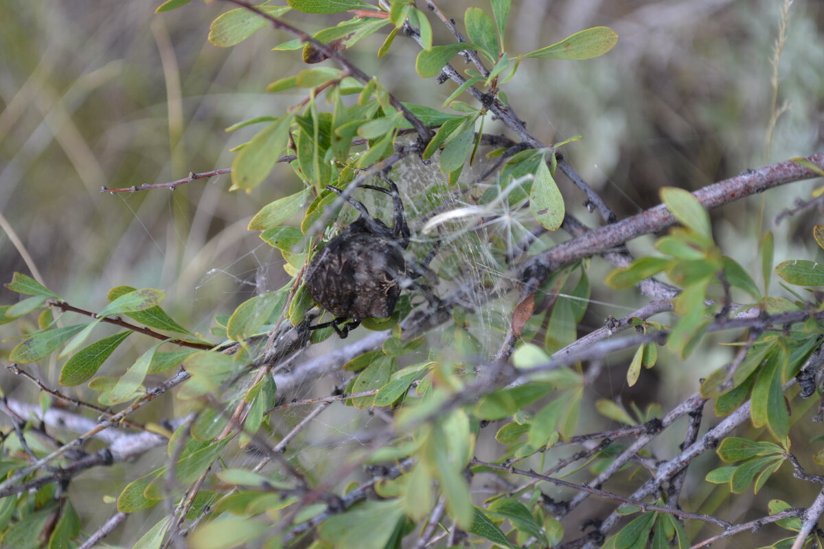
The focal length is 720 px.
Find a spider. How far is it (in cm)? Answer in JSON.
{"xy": [362, 266], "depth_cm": 13.5}
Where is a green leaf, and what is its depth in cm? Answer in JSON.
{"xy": [770, 396], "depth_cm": 12.2}
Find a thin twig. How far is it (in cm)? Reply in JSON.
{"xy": [605, 495], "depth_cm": 14.5}
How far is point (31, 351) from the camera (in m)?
0.145
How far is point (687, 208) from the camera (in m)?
0.104
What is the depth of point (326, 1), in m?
0.133
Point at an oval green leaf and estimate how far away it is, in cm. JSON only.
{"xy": [579, 45], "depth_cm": 13.9}
